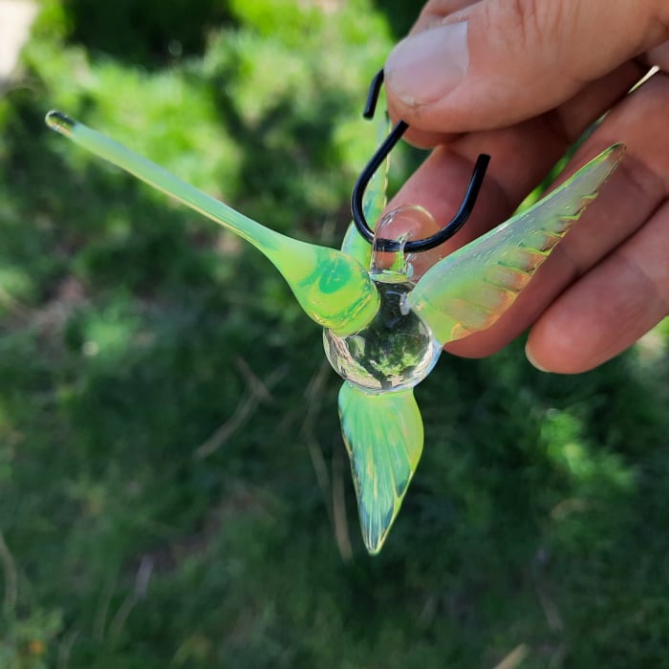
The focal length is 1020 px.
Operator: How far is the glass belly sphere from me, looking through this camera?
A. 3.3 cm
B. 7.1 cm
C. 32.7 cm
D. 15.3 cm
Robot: D. 15.3 cm
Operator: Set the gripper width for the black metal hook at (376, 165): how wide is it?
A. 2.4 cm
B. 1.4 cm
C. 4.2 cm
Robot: A. 2.4 cm
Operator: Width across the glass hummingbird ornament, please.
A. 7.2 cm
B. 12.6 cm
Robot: A. 7.2 cm
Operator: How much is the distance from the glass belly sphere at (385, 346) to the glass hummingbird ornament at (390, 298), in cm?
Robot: 0.8 cm
